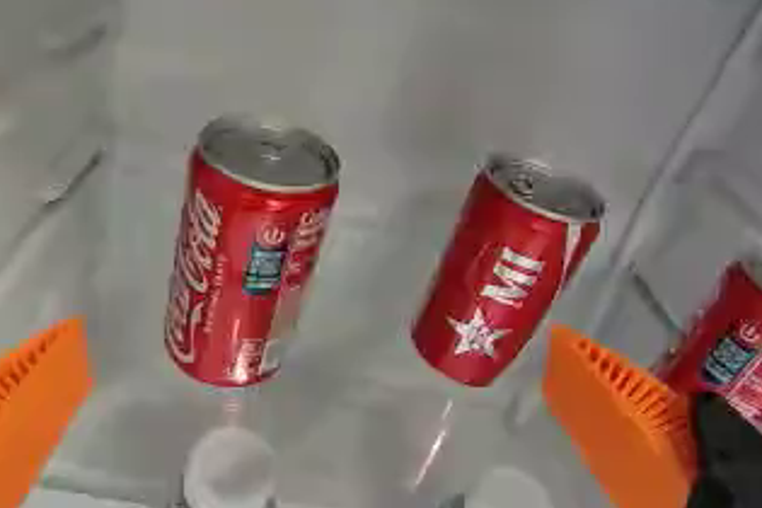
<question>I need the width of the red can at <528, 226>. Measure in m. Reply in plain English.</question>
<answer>Close to 0.049 meters.</answer>
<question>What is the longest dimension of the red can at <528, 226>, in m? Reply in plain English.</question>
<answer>0.107 meters.</answer>
